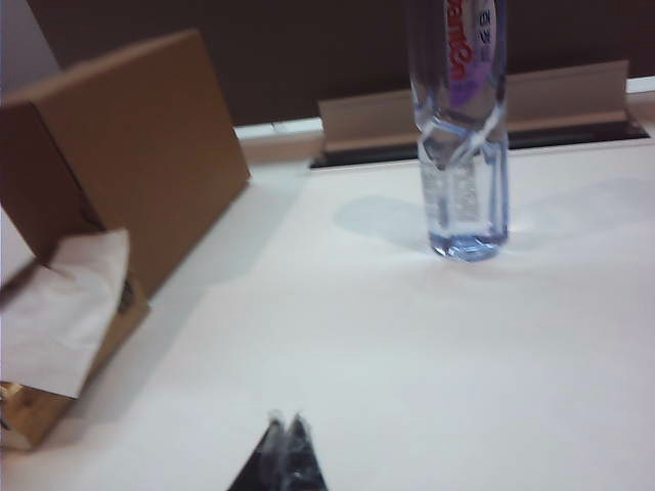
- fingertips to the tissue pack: 11 inches
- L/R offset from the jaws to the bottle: Right: 4 inches
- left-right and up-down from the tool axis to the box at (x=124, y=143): Left: 7 inches and down: 2 inches
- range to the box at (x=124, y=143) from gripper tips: 14 inches
